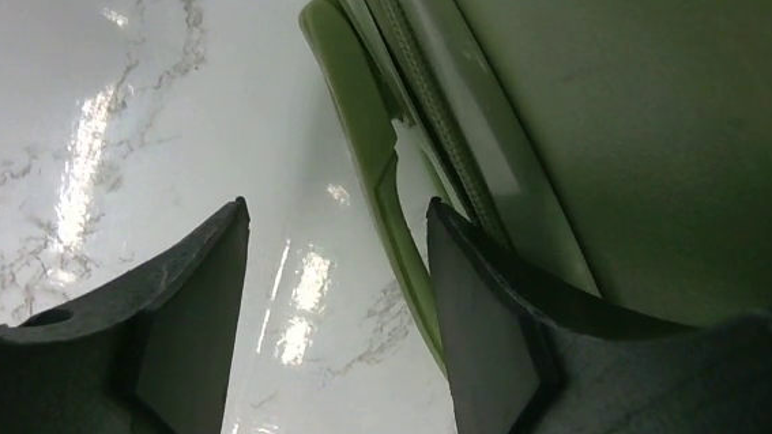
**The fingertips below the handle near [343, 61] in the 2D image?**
yes

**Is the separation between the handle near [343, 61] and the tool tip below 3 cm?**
no

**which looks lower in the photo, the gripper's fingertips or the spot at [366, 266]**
the spot at [366, 266]

